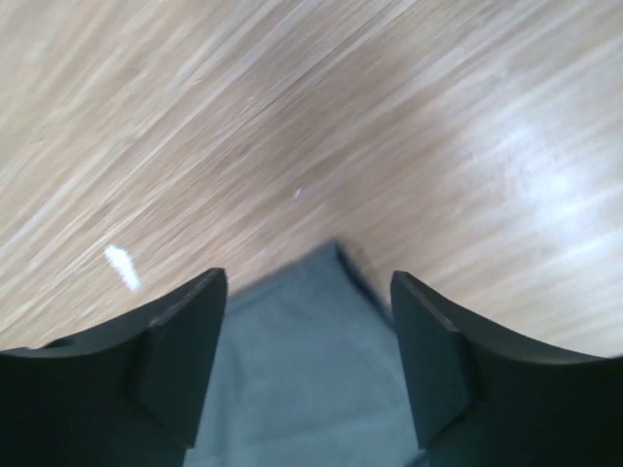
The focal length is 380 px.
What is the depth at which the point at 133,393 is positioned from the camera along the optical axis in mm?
74

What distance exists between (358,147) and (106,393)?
5.13 inches

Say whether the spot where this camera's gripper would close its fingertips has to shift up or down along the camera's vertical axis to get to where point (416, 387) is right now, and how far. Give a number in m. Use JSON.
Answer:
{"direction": "down", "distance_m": 0.028}

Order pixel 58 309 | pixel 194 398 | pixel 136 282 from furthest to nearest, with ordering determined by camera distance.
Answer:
pixel 58 309, pixel 136 282, pixel 194 398

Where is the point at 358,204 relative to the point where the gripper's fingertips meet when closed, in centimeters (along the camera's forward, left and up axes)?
(2.2, -2.3, 3.1)

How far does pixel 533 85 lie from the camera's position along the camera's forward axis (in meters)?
0.14

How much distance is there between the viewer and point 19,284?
24.6cm

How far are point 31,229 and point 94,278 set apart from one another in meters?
0.05

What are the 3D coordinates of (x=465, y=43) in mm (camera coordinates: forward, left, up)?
(142, -57, 71)

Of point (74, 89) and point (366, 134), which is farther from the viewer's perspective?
point (74, 89)

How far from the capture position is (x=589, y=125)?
5.51 inches

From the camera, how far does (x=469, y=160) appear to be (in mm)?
154

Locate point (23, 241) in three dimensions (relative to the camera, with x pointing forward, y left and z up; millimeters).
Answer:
(232, 178, -5)

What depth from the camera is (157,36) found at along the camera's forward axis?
0.560 feet

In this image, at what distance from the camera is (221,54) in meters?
0.17

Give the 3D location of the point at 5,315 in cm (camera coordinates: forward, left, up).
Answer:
(26.0, 21.2, -5.7)

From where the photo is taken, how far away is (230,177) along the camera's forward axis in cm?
18.3

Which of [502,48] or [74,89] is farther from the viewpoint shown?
[74,89]

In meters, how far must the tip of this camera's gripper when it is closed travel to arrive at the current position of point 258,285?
0.06

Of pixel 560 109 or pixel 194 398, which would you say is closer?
pixel 194 398

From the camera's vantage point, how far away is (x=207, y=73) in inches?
6.70

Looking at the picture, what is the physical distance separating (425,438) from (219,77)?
160 mm

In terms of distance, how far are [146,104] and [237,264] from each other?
89 millimetres

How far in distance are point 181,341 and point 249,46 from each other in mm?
125

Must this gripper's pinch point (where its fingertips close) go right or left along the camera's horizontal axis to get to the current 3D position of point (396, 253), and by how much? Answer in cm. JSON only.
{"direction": "right", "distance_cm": 4.1}

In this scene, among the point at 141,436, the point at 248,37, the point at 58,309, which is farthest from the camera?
the point at 58,309

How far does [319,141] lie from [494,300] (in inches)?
4.13
